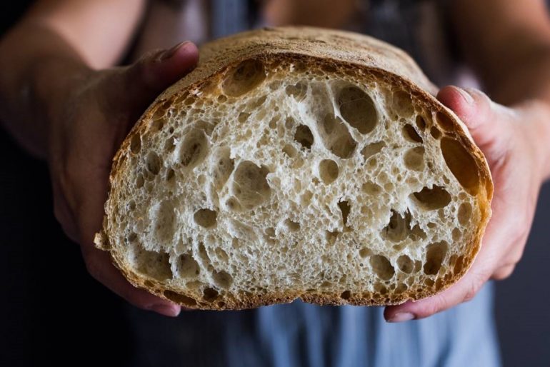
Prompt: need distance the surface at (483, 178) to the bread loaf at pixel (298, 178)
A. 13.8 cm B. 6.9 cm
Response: B

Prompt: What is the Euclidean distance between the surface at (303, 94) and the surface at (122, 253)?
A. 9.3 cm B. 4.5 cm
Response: A

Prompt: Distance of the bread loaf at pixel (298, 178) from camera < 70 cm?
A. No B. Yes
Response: B

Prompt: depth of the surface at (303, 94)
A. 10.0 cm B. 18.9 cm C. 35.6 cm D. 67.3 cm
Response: C

